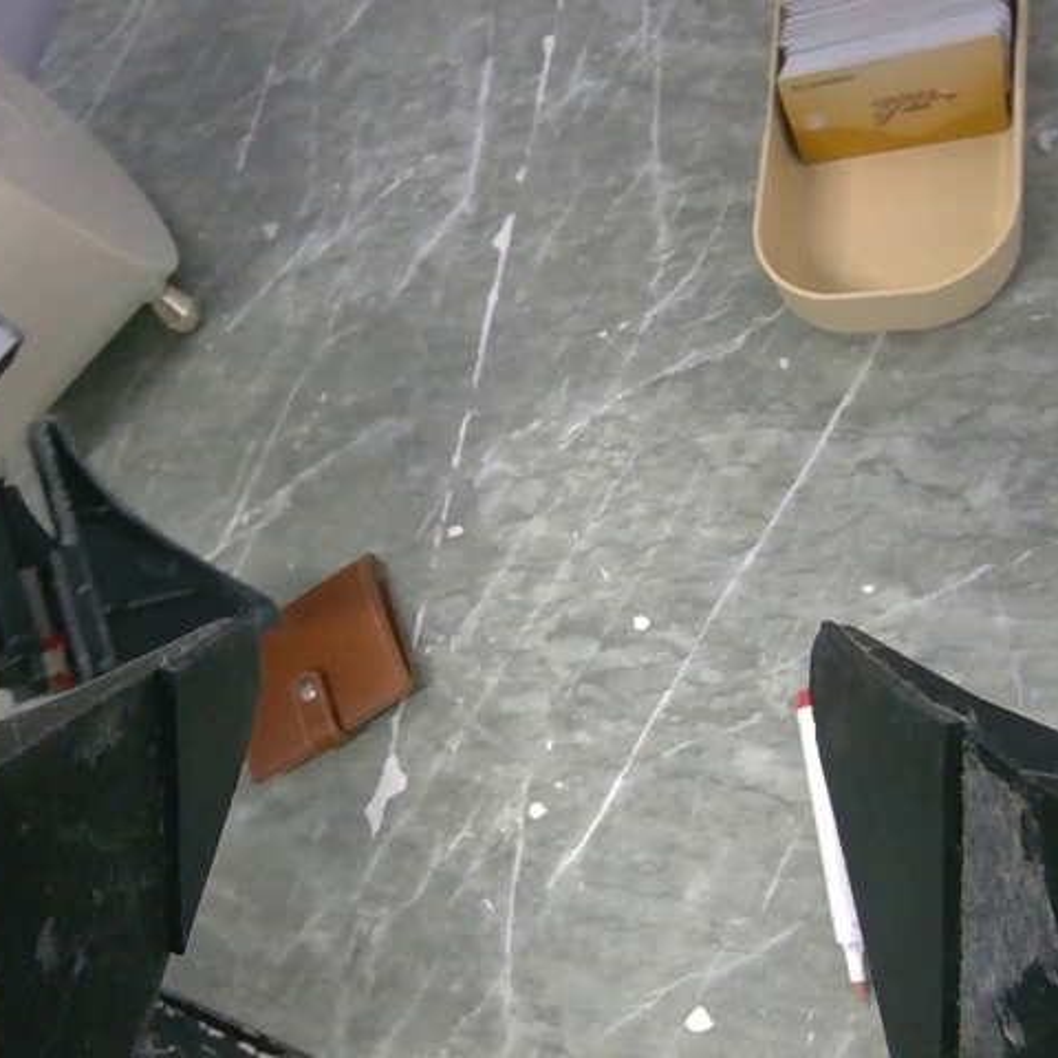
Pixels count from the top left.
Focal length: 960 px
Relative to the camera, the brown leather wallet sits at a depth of 471 mm.
